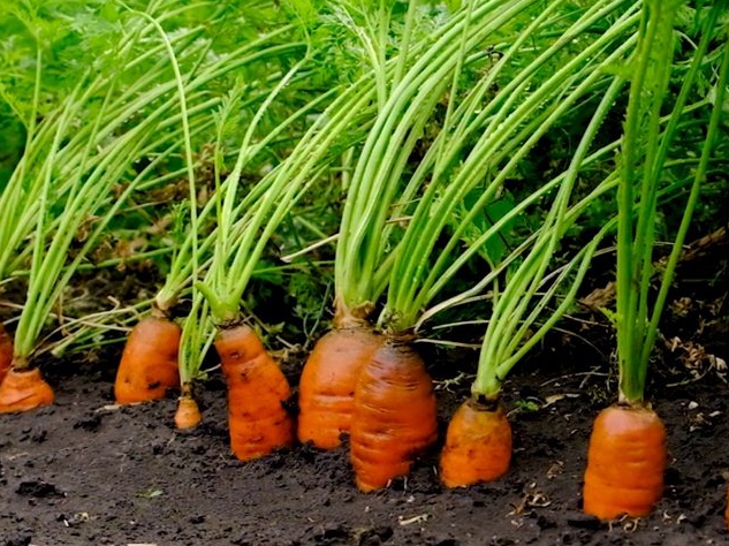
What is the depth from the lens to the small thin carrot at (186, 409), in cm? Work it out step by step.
Edge pixels: (191, 384), (180, 429)
Physical size across the line of sight ≈ 9.0 cm
Apparent size = sqrt((191 - 180)^2 + (429 - 384)^2) = 46 px
Focal length ≈ 1230 px
Distance = focal length * physical size / apparent size = 1230 * 9.0 / 46 = 240.7 cm
